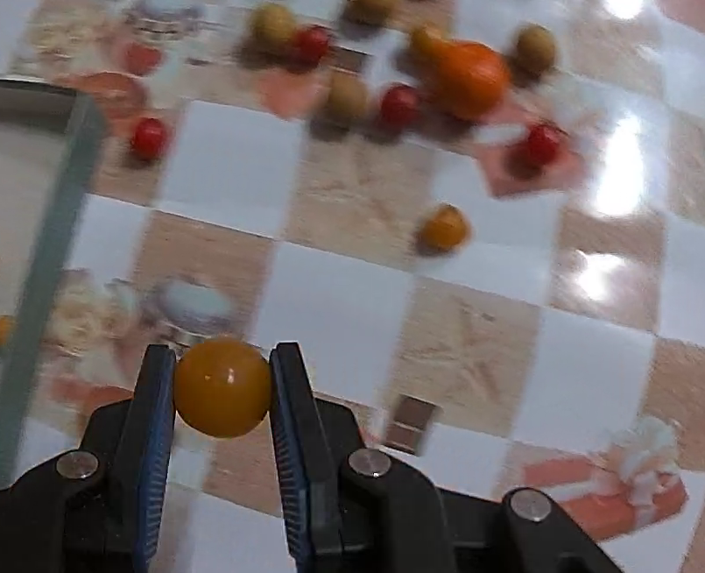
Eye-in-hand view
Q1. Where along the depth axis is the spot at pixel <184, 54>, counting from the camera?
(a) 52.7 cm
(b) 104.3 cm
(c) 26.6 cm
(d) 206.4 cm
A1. c

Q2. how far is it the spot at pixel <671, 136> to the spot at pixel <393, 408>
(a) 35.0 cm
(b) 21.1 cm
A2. b

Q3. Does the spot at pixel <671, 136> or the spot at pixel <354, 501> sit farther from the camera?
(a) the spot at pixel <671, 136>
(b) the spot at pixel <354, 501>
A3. a

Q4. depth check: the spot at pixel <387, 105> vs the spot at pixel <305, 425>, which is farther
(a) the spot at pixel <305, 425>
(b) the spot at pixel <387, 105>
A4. b

